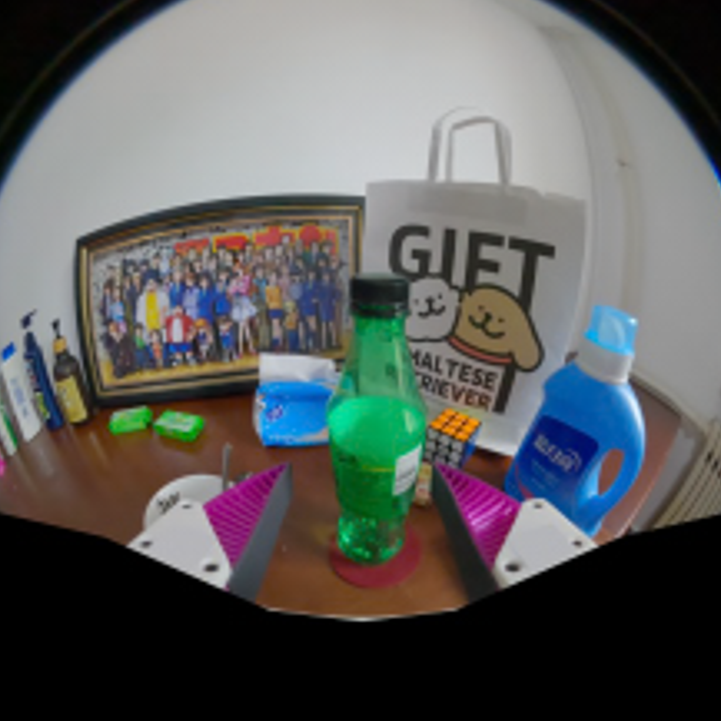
Q1. From the camera, how far is the spot at (503, 506)?
(a) 10cm
(b) 5cm
A1. a

Q2. Give the depth of the spot at (297, 300) relative to the camera.
(a) 88cm
(b) 51cm
(c) 29cm
(d) 17cm
A2. b

Q3. How much is the distance from the spot at (516, 533) to the spot at (350, 357)?
(a) 12cm
(b) 87cm
(c) 23cm
(d) 44cm
A3. a

